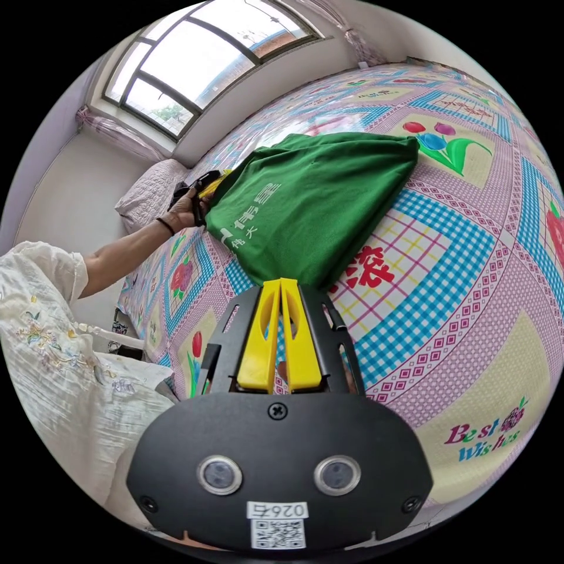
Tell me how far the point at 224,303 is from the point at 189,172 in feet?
8.042

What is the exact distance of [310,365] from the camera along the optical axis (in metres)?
0.066

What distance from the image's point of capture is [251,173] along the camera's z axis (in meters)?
0.367

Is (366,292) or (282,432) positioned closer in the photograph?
(282,432)

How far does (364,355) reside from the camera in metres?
0.144

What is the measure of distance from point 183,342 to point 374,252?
43.2cm

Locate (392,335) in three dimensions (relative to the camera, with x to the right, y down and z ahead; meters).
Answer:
(0.104, 0.047, 0.135)

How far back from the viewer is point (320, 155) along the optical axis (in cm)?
24.0

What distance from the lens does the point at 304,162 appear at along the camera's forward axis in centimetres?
26.6

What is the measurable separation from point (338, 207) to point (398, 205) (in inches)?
3.21

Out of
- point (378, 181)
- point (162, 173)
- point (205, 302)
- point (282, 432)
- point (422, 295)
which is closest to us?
point (282, 432)

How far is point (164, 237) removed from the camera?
1.264 feet

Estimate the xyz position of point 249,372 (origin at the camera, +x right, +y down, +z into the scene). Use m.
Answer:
(-0.014, 0.036, 0.064)

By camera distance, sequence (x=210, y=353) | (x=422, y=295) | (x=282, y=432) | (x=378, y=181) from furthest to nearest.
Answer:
(x=378, y=181), (x=422, y=295), (x=210, y=353), (x=282, y=432)

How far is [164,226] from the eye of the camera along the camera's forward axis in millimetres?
378

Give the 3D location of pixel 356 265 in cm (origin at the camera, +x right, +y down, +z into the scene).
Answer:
(8.3, -2.4, 17.7)

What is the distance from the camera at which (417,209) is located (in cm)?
14.8

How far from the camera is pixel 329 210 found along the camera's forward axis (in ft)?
0.691

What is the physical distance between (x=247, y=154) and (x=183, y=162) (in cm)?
208.2

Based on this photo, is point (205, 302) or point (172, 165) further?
point (172, 165)

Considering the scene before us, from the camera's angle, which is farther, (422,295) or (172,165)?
(172,165)

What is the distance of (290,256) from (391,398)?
0.203 m
